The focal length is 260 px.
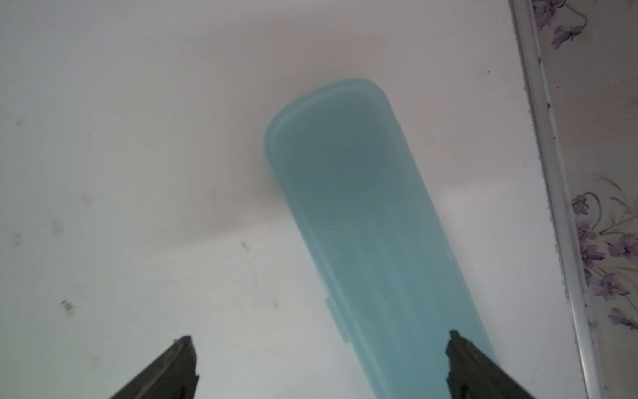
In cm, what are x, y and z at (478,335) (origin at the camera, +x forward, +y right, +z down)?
(17.4, 10.7, 8.5)

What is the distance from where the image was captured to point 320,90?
154 millimetres

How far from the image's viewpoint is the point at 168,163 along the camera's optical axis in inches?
5.48

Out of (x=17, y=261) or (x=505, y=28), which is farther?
(x=505, y=28)

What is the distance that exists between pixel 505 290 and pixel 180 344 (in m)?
0.208

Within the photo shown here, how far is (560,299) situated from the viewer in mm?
188

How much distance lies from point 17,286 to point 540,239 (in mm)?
315

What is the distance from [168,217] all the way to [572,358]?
0.289 metres

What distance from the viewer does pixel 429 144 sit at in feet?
0.559

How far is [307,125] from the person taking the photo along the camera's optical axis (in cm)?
15.2

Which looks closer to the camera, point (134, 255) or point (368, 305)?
point (134, 255)

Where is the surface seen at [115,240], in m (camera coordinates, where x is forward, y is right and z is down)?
(0.134, -0.108, 0.020)

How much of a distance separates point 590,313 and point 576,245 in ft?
0.213

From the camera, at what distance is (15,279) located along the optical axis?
4.93 inches

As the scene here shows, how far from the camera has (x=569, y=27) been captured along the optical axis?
0.224 metres

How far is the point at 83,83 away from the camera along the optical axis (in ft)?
0.437

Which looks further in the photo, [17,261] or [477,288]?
[477,288]

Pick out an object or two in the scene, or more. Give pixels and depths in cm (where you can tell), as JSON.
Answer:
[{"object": "blue pencil case", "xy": [366, 235], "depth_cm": 15.7}, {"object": "wall rail", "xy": [556, 214]}]
